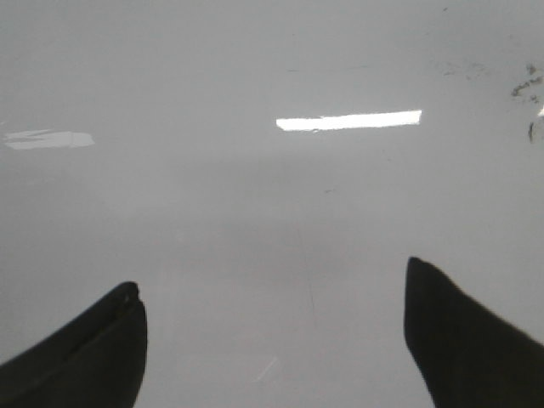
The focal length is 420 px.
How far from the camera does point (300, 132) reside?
344 millimetres

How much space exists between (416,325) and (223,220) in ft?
0.851

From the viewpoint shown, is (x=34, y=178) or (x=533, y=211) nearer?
(x=533, y=211)

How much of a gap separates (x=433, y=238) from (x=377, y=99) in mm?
119

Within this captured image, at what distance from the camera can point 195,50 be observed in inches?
13.87

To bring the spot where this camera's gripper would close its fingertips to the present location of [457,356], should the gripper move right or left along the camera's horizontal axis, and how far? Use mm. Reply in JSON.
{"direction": "right", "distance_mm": 36}

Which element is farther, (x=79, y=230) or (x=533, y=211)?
(x=79, y=230)

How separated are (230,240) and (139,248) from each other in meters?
0.083

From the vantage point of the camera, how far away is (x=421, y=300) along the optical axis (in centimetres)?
10.4

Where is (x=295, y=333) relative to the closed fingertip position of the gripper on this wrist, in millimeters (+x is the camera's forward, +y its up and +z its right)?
(232, -84, 19)

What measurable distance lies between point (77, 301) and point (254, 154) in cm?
20.9

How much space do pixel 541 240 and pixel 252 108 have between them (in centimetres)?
25.0

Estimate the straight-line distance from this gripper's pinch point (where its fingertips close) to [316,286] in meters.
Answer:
0.235

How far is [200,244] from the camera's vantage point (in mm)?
360

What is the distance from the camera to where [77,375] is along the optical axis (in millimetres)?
79

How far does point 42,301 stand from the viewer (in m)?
0.388

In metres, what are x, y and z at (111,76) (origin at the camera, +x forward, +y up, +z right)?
(0.366, 0.102, -0.137)

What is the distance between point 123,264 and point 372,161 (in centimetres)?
23.3

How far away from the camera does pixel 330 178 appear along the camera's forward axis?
342mm

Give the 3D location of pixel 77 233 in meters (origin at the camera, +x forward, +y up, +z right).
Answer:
(0.380, -0.035, -0.173)

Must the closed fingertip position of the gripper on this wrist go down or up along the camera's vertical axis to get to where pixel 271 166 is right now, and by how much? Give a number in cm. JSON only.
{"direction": "up", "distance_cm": 5.5}

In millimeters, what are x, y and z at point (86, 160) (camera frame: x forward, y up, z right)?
(375, 30, -163)

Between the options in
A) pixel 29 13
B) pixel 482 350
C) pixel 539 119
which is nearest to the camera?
pixel 482 350

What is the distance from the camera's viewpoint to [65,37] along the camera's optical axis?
14.50 inches

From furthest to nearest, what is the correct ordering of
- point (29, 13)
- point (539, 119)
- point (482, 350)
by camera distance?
point (29, 13)
point (539, 119)
point (482, 350)

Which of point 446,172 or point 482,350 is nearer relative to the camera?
point 482,350

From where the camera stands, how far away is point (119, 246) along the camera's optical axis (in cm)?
37.3
